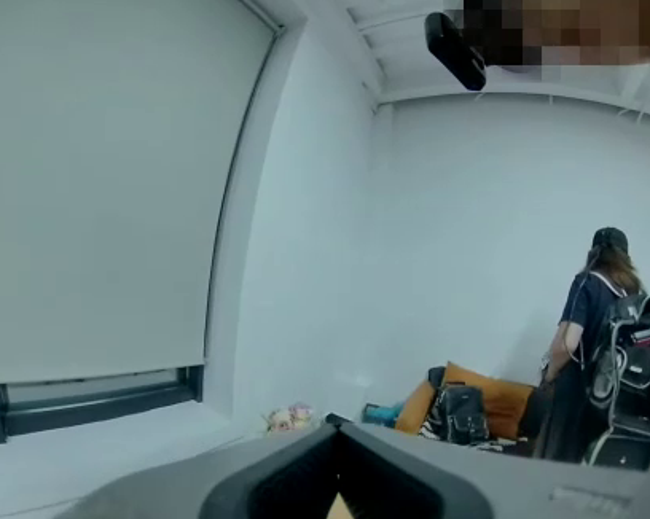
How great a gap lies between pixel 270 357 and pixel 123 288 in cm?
68.2

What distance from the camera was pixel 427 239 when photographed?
1.576m

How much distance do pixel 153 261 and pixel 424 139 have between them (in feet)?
6.278

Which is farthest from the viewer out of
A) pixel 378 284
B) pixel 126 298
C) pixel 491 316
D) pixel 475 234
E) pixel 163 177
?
pixel 378 284

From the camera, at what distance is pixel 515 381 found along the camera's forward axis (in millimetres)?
1113

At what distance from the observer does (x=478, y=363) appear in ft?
4.104

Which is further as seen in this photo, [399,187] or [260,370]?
[399,187]

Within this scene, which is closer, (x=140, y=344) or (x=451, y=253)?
(x=140, y=344)

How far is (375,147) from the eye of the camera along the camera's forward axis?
187.9 cm

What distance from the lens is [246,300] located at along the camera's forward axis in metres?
0.937

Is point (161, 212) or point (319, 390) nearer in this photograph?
point (161, 212)

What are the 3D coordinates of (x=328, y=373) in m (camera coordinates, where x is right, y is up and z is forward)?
(0.027, -0.764, 1.492)

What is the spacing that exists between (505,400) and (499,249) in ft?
2.961

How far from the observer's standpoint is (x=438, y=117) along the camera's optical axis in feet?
5.538

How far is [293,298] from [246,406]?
56.5cm

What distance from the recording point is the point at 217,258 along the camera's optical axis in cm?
102.6

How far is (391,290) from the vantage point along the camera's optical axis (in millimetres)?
1635

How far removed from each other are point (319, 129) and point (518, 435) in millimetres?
1976

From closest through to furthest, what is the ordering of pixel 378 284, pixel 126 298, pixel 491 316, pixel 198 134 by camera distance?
pixel 126 298 → pixel 198 134 → pixel 491 316 → pixel 378 284

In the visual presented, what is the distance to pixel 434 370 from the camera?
4.387ft

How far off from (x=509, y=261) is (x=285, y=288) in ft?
4.420

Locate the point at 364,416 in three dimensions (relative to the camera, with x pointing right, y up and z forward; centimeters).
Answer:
(24.9, -98.0, 129.6)

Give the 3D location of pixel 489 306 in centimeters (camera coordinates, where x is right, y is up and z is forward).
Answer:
(102.5, -26.4, 129.6)
